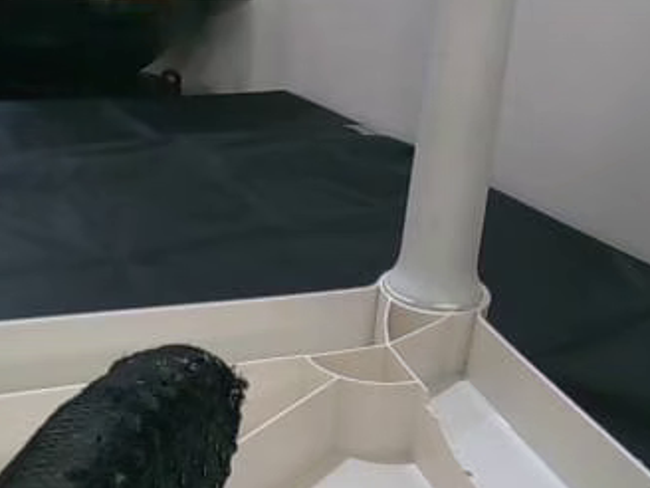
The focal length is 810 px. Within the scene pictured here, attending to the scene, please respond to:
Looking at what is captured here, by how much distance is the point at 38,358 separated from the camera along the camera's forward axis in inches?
13.44

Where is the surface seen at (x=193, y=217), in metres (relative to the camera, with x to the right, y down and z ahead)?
(-0.086, -0.017, 0.550)

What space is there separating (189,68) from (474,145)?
2.478 ft

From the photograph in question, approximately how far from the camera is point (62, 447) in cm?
7.3

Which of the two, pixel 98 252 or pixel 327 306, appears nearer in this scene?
pixel 327 306

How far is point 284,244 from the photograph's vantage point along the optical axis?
52.0cm

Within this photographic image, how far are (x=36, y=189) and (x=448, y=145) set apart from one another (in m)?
0.329

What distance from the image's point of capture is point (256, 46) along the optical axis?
0.965m

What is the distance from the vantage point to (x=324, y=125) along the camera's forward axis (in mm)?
798

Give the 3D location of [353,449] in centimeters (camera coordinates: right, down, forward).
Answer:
(1.2, 8.4, 32.2)

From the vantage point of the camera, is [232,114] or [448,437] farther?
[232,114]

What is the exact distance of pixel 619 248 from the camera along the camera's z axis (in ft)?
1.894

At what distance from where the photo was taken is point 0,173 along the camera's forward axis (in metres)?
0.600

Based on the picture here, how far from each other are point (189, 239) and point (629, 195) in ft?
1.024

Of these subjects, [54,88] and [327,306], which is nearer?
[327,306]

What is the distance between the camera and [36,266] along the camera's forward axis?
18.38 inches

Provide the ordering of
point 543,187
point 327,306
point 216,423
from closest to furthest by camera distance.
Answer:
point 216,423 → point 327,306 → point 543,187

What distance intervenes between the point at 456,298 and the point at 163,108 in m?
0.508

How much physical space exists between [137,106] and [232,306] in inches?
19.34

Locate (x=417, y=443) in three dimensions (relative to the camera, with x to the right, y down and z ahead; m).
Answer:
(0.038, 0.081, 0.319)

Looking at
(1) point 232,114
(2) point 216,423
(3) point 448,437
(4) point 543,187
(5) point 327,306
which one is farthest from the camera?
(1) point 232,114

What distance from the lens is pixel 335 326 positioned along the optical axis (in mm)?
385

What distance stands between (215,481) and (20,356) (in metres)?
0.266
